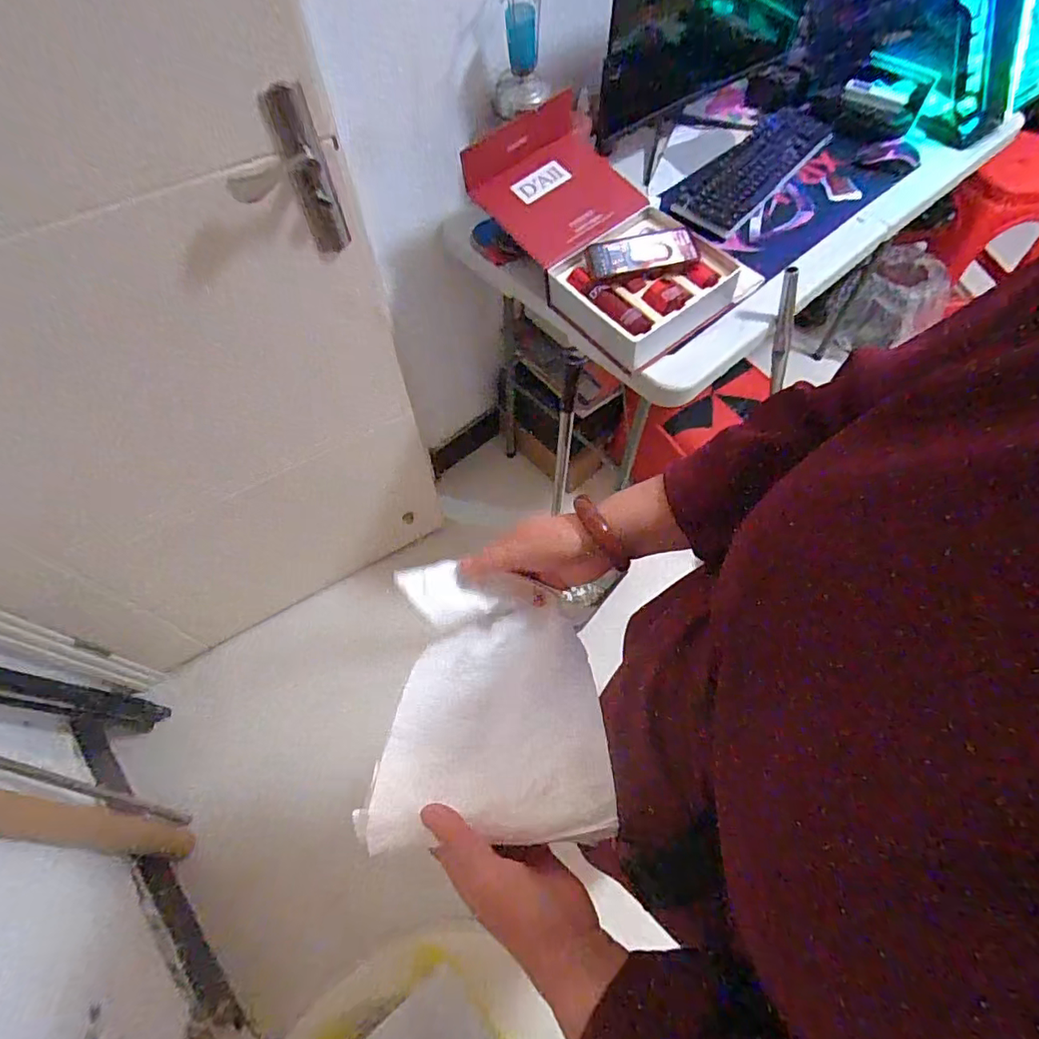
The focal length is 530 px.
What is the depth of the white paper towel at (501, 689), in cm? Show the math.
Opposite edges: (432, 563), (430, 847)
True size ~ 21.8 cm
Size in the image = sqrt((432 - 430)**2 + (847 - 563)**2) = 284 px
Depth = focal length * true size / size in the image = 530 * 21.8 / 284 = 40.7 cm
